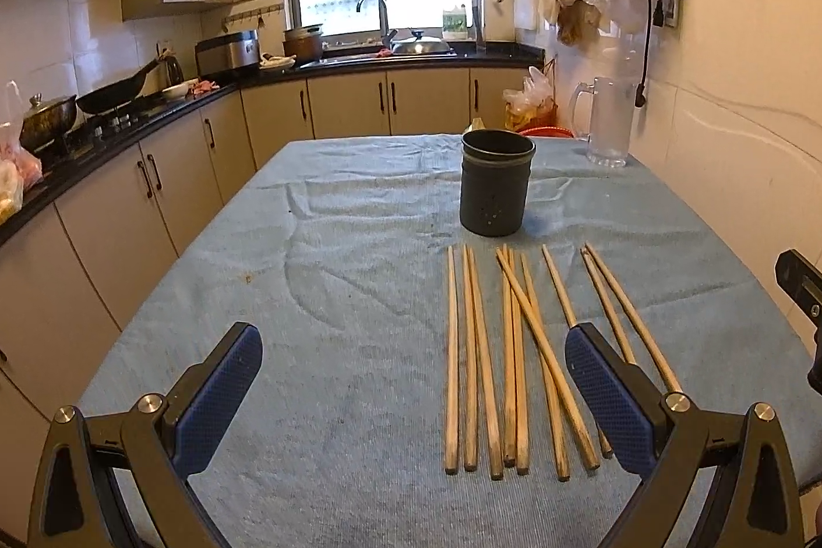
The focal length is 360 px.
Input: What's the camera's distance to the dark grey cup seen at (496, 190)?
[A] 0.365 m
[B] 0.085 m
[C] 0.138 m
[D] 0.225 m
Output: [A]
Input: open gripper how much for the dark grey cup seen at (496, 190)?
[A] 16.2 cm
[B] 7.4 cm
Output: [B]
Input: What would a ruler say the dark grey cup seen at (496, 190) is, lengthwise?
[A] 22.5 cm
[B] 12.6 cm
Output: [B]
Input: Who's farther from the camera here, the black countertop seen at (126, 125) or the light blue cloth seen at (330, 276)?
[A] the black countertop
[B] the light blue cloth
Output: [A]
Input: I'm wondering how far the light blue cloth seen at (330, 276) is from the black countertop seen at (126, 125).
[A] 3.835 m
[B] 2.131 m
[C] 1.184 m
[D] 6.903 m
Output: [C]
